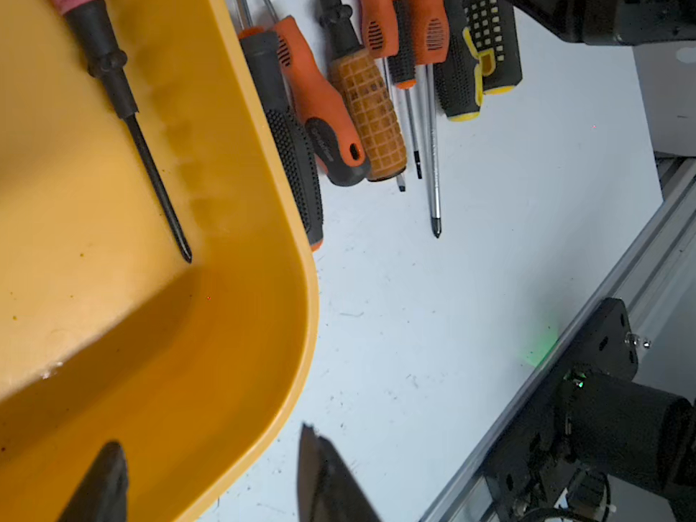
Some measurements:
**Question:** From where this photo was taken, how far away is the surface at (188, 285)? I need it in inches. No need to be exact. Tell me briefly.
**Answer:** Along the camera's viewing axis, the surface at (188, 285) is 8 inches out.

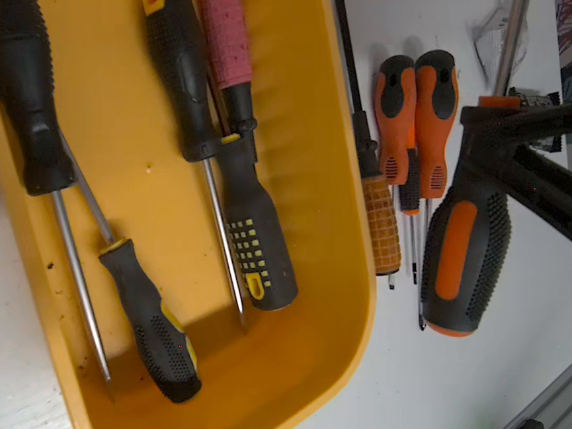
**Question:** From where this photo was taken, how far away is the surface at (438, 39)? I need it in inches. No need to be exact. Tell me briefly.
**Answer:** Along the camera's viewing axis, the surface at (438, 39) is 16 inches out.

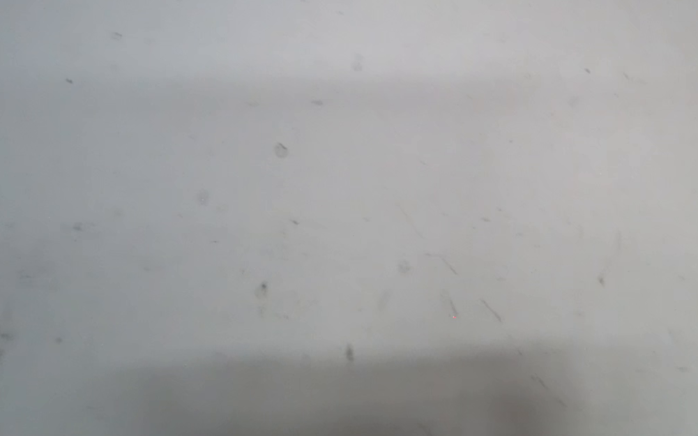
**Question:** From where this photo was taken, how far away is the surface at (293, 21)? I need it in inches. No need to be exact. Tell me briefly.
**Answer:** Along the camera's viewing axis, the surface at (293, 21) is 8 inches out.

